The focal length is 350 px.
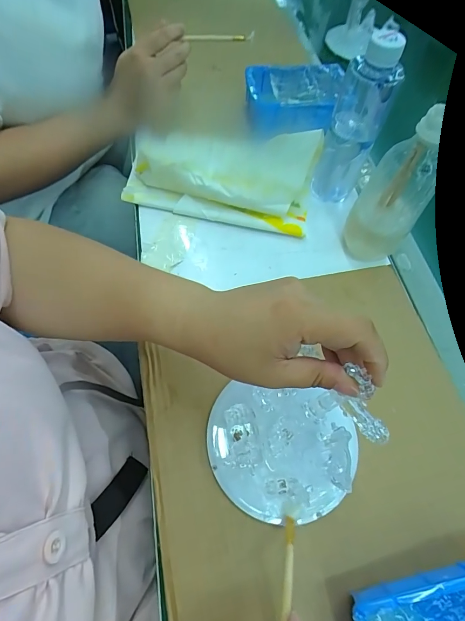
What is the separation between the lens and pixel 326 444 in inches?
11.63

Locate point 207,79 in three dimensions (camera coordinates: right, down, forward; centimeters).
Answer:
(-4.0, -37.9, 57.4)

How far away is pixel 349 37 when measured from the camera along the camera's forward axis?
0.663 m

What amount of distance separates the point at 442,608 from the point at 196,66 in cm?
67.6

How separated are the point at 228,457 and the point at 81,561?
126 mm

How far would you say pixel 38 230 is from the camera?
29.4 centimetres

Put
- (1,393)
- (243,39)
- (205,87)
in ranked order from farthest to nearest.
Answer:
(205,87)
(243,39)
(1,393)

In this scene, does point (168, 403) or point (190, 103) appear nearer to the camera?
point (168, 403)

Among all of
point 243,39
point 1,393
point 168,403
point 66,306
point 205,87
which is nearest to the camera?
point 1,393

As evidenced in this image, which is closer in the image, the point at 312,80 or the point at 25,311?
the point at 25,311

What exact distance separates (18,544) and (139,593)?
0.633 ft

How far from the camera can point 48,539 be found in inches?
7.27

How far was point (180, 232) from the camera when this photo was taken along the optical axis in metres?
0.416

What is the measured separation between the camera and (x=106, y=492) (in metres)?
0.303

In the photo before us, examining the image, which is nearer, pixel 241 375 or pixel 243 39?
pixel 241 375

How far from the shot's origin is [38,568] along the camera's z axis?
0.177 meters

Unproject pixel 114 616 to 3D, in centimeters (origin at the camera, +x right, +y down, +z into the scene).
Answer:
(-9.4, 24.3, 27.8)

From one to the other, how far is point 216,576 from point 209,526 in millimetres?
33

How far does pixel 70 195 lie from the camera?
0.577 metres

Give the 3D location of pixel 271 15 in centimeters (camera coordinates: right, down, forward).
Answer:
(7.7, -59.2, 70.1)

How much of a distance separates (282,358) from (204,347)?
0.050 meters

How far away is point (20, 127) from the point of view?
0.449 m

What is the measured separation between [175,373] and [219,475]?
9.9 cm
